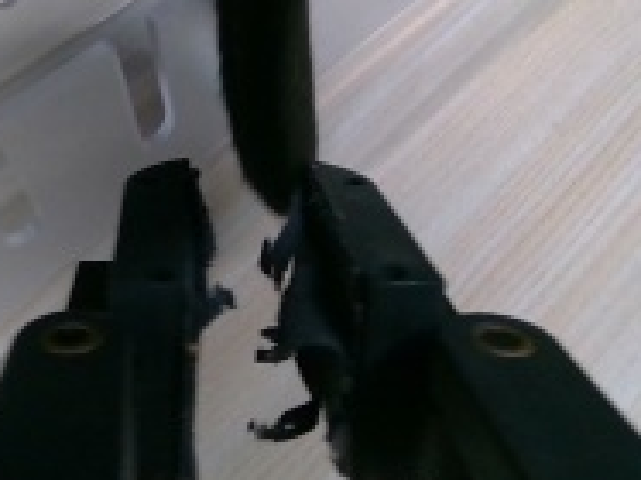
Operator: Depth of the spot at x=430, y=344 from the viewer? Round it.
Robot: Around 0.08 m.
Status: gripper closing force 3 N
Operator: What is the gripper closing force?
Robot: The gripper closing force is 3 N.
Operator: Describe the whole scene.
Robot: Two black gripper fingers with torn, ragged inner edges reach into view above a pale surface with a wood-grain look. A dark, elongated object with a rounded end hangs down from the top, near the fingertips. A whitish plastic-looking item with slots sits at the upper left.
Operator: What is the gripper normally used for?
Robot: It is used for grasping and holding objects.
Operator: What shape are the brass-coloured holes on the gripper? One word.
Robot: Round
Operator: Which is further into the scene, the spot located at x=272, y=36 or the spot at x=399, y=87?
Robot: The spot at x=399, y=87.
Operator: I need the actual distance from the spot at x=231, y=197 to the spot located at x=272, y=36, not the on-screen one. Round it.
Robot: Around 0.10 m.
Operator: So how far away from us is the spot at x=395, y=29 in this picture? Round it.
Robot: Around 0.24 m.
